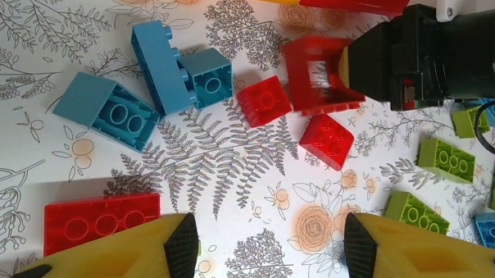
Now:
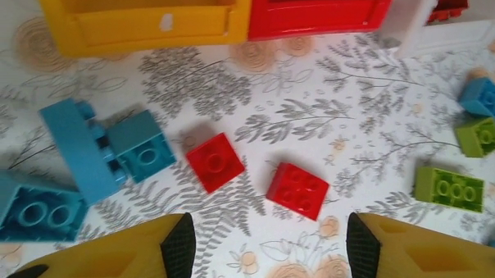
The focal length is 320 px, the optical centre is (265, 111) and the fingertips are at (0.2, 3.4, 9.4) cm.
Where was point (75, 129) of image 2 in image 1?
[161, 47]
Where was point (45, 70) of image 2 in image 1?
[126, 1]
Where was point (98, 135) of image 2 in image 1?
[177, 57]
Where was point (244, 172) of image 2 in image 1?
[287, 116]
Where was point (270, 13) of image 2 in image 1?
out of view
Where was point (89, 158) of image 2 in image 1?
[170, 74]
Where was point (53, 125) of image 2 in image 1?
[142, 41]
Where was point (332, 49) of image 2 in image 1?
[359, 29]
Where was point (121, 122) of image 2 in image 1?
[191, 54]
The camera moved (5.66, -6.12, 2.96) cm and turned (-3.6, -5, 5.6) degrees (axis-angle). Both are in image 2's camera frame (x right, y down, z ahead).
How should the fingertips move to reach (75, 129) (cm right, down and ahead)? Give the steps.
Same point in image 1: (161, 47)
Lens distortion: small
Corrected for the turn = (161, 47) rotated by (3.6, 5, -5.6) degrees = (183, 37)
Parallax in x = 183 - 75 = 108 px
Pixels from centre = 183 - 265 = -82 px
Depth = (focal length · move right - pixels from centre · move ahead) / parallax = (320 · 5.66 - (-82) · 2.96) / 108 = (1811.2 - (-242.72)) / 108 = 2053.92 / 108 = 19.0 cm
Right of the camera = (x - centre x) · depth / focal length = (75 - 265) · 19.0 / 320 = -11.3 cm
Down from the camera = (y - centre y) · depth / focal length = (129 - 111) · 19.0 / 320 = 1.1 cm
From the fingertips = (right, down, depth) - fingertips = (-11.3, 1.1, 19.0) - (0.2, 3.4, 9.4) = (-11.5, -2.3, 9.6) cm
Is that point where the fingertips would close? no
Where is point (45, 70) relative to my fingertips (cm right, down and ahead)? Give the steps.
Same point in image 1: (126, 1)
Lens distortion: small
Corrected for the turn = (126, 1) rotated by (3.6, 5, -5.6) degrees = (145, -5)
Parallax in x = 145 - 45 = 100 px
Pixels from centre = 145 - 265 = -120 px
Depth = (focal length · move right - pixels from centre · move ahead) / parallax = (320 · 5.66 - (-120) · 2.96) / 100 = (1811.2 - (-355.2)) / 100 = 2166.4 / 100 = 21.7 cm
Right of the camera ≈ -15.1 cm
Down from the camera ≈ -2.8 cm
From the fingertips = (right, down, depth) - fingertips = (-15.1, -2.8, 21.7) - (0.2, 3.4, 9.4) = (-15.3, -6.2, 12.3) cm
Is that point where the fingertips would close? no
